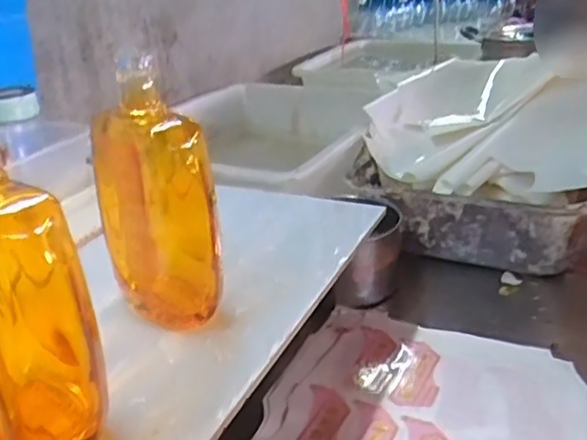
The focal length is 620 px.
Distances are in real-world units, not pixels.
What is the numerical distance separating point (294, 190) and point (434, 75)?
513mm

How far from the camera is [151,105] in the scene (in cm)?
42.5

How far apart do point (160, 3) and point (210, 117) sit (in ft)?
0.987

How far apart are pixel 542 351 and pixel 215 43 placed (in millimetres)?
832

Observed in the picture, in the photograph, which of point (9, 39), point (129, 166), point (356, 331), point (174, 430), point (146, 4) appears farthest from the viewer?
point (146, 4)

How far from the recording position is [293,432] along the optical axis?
528 mm

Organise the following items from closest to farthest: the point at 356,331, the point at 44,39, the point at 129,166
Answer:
1. the point at 129,166
2. the point at 356,331
3. the point at 44,39

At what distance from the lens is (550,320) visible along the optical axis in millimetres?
660

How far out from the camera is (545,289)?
726mm

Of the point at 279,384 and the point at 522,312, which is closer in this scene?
the point at 279,384

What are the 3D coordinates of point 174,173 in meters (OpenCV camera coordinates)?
(-0.090, -0.035, 0.470)

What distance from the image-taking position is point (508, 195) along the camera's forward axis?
2.850ft

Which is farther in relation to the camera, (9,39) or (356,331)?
(9,39)

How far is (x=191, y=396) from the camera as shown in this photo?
397 mm

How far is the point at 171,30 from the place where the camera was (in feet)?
3.619

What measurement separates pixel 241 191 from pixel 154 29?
47.5 centimetres

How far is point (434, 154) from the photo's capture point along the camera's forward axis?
0.932 metres

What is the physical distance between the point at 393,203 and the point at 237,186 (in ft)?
0.628

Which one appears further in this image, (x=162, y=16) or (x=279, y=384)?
(x=162, y=16)

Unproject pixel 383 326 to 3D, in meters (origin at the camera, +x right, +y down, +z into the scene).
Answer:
(0.097, 0.115, 0.668)

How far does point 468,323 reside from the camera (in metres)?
0.664

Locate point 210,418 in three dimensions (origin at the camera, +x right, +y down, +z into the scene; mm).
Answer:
(-51, 121, 378)

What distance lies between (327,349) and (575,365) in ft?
0.785
